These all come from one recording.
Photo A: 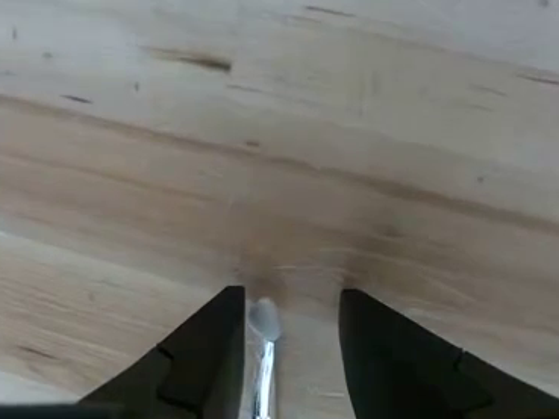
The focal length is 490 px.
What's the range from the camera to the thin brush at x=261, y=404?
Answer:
about 116 millimeters
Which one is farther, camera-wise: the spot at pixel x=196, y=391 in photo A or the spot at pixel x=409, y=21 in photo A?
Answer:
the spot at pixel x=409, y=21 in photo A
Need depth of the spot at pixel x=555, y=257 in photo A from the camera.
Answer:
about 98 millimeters
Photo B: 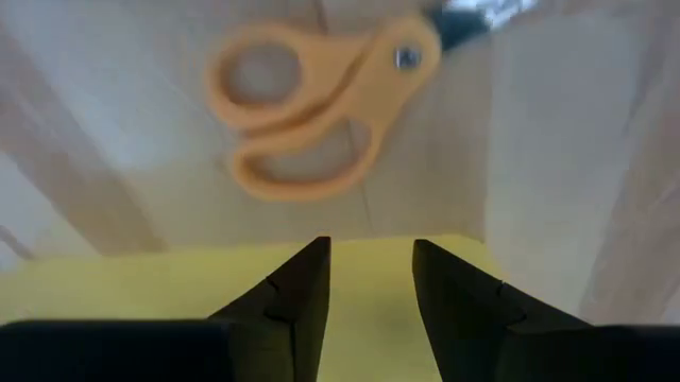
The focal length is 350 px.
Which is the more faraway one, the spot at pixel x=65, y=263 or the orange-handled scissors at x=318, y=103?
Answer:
the spot at pixel x=65, y=263
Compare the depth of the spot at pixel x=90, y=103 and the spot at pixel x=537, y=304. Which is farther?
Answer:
the spot at pixel x=90, y=103
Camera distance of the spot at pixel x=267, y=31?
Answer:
about 98 millimeters
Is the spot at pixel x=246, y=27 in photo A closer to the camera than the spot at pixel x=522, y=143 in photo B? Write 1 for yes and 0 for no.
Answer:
1
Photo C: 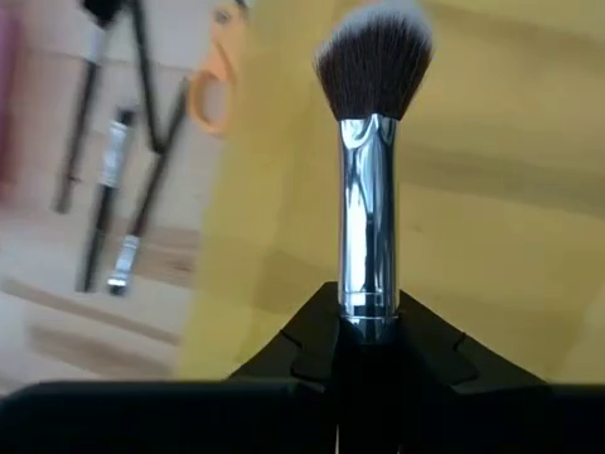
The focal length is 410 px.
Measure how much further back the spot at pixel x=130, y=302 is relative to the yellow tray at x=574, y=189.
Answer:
about 105 millimeters
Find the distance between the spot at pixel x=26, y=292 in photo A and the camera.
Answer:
about 119 millimeters
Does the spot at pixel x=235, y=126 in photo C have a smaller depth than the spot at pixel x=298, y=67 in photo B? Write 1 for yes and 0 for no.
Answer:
0
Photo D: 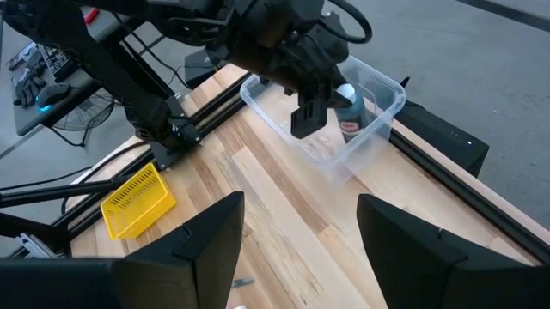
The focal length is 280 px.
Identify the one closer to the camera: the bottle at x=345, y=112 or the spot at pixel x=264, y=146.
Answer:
the bottle at x=345, y=112
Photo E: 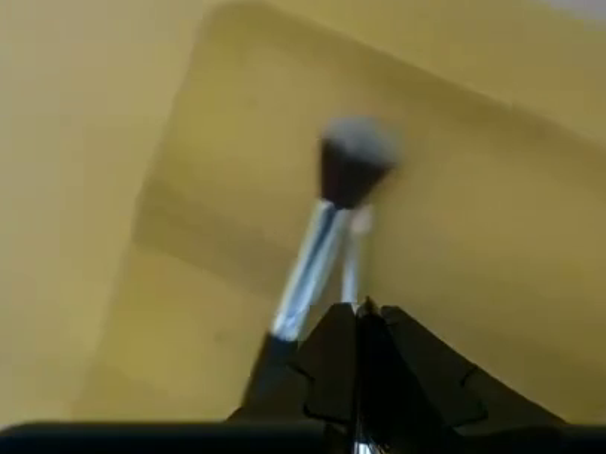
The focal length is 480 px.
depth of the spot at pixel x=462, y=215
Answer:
about 147 millimeters
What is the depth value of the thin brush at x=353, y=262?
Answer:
about 157 millimeters
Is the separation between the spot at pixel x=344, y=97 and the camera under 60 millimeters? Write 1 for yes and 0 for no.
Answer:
0
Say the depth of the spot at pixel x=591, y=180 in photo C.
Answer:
about 179 millimeters
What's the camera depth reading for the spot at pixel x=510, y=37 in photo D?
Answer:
about 1557 millimeters
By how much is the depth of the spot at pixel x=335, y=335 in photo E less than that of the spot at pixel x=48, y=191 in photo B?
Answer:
59 millimeters
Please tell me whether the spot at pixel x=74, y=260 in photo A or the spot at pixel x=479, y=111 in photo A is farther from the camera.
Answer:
the spot at pixel x=74, y=260 in photo A
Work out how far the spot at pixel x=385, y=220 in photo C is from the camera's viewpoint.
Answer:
about 83 millimeters
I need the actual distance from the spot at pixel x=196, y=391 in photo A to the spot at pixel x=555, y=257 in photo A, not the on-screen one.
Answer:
about 75 millimeters
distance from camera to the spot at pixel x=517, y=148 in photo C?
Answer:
about 187 millimeters
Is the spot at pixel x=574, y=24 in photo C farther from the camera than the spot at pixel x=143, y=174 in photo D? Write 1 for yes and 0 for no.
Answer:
0
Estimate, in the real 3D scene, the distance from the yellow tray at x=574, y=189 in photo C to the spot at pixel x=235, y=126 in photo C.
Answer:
about 175 millimeters
